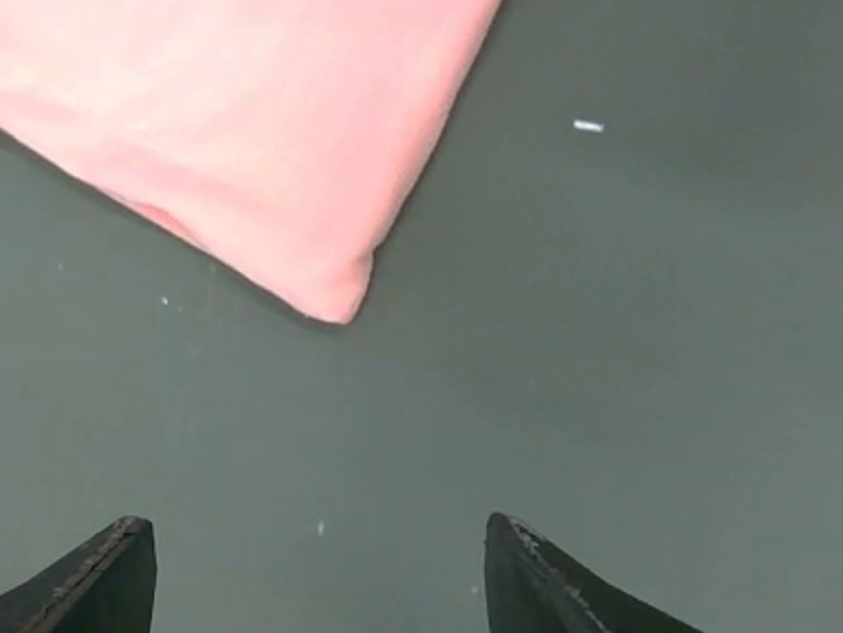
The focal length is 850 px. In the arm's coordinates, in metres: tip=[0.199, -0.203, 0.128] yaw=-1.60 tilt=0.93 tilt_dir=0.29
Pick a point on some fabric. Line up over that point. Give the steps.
Fabric: pixel (244, 70)
Where the gripper would land: (466, 491)
Gap right in the picture ≈ -0.063 m
Gap up in the picture ≈ 0.128 m
Picture right, in the arm's axes = (cos(yaw), sin(yaw)) = (cos(-1.60), sin(-1.60)) = (-0.029, -1.000)
Picture up, in the arm's axes = (-sin(yaw), cos(yaw)) = (1.000, -0.029)
Move = gap right × picture right + gap up × picture up = -0.063 × (-0.029, -1.000) + 0.128 × (1.000, -0.029) = (0.130, 0.059) m
Target = tip + move = (0.199, -0.203) + (0.130, 0.059) = (0.329, -0.144) m
Distance to move = √(0.130² + 0.059²) = 0.143 m
Already lined up (within 0.02 m)? 0.143 ≥ 0.02, so no
